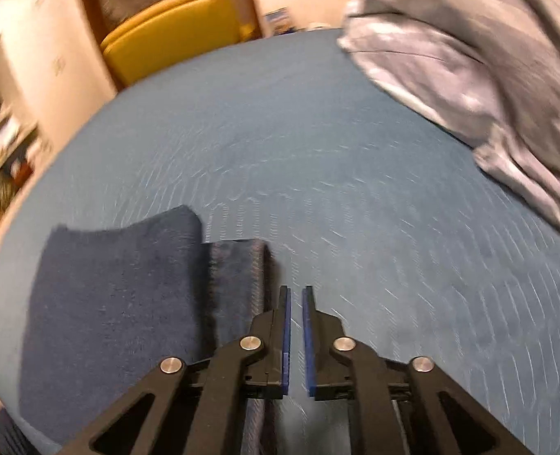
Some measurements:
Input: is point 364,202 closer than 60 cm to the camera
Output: Yes.
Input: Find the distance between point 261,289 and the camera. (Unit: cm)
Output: 17.6 cm.
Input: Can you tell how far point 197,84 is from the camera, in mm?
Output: 703 mm.
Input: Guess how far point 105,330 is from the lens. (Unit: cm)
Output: 17.5 cm.
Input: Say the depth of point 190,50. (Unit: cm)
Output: 126.3 cm.
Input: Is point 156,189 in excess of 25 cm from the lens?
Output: Yes.
